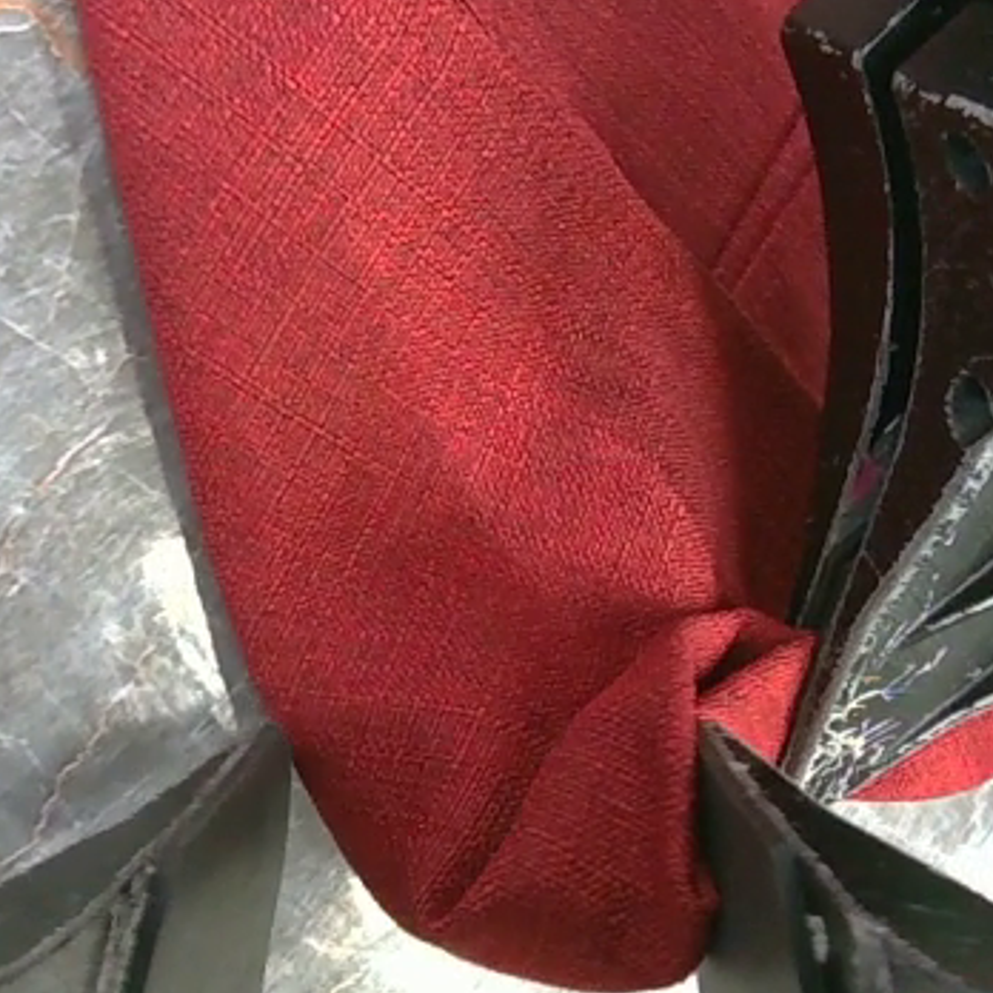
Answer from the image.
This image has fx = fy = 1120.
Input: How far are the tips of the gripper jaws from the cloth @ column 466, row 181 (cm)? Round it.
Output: 8 cm
